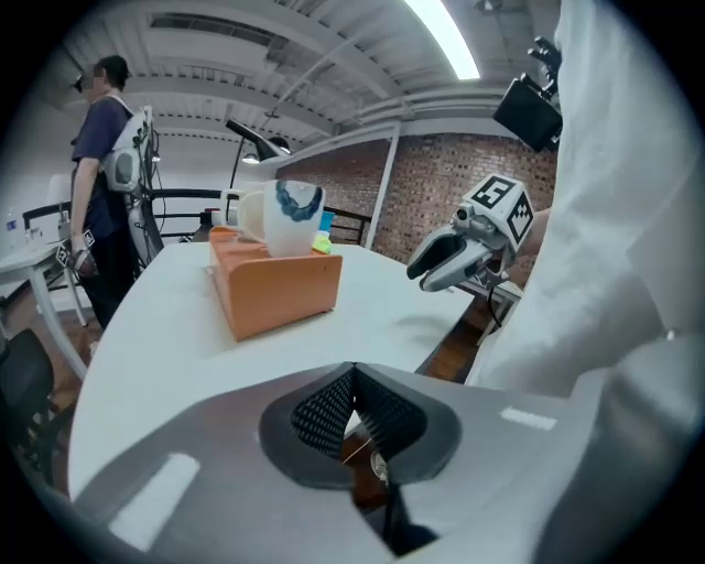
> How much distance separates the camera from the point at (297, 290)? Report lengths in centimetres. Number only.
18.5
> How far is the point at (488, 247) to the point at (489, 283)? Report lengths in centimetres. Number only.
8.2
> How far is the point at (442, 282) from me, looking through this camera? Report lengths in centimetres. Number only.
20.1
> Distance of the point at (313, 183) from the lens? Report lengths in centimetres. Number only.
385.6
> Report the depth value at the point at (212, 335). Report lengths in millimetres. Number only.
143
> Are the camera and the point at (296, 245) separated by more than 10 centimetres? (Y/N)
Y.
